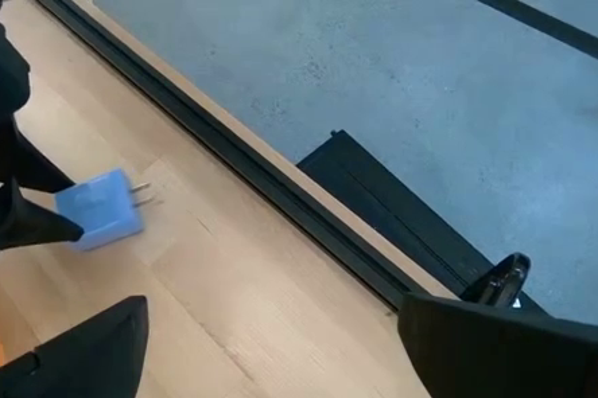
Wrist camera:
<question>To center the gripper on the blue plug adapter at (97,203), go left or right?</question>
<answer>From what I can see, left.</answer>
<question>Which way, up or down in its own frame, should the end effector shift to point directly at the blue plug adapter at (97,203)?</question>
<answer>Move the gripper down.</answer>
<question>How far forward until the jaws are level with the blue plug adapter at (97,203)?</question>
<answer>Approx. 0.219 meters.</answer>
